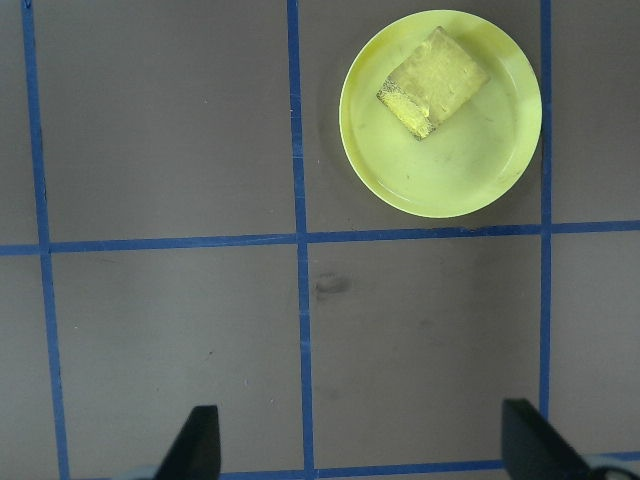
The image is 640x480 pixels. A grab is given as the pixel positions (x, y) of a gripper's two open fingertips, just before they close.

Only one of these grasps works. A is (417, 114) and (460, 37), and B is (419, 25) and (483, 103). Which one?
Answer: B

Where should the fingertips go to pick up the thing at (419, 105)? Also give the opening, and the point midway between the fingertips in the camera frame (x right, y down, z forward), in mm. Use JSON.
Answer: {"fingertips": [[400, 53], [459, 116]], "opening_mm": 77, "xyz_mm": [96, -139, 415]}

